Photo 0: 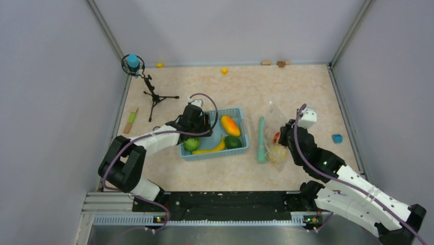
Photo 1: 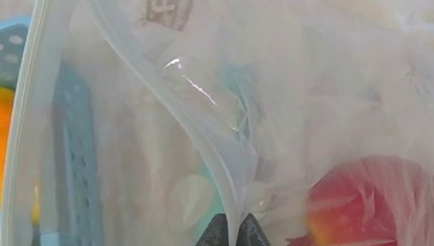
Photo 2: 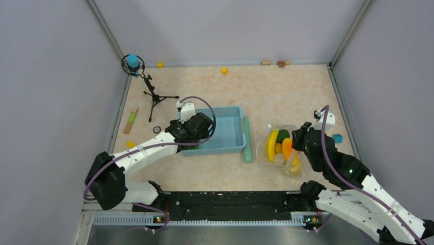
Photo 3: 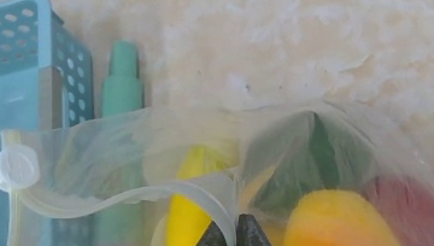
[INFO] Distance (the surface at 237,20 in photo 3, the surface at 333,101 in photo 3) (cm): 11
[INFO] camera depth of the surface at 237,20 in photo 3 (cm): 43
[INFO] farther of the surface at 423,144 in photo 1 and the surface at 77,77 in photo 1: surface at 77,77 in photo 1
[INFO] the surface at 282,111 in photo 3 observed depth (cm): 38
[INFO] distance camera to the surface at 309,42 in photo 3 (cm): 40
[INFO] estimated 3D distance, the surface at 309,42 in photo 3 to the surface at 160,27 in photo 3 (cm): 13
